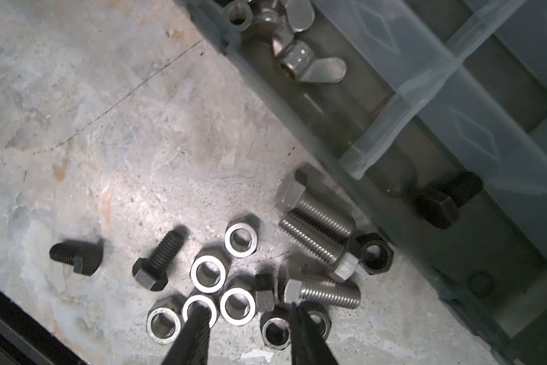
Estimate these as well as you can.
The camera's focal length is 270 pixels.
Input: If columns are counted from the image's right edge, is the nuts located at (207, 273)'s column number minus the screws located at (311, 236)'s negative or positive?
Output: positive
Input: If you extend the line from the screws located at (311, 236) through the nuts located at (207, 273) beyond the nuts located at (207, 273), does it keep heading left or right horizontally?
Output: left
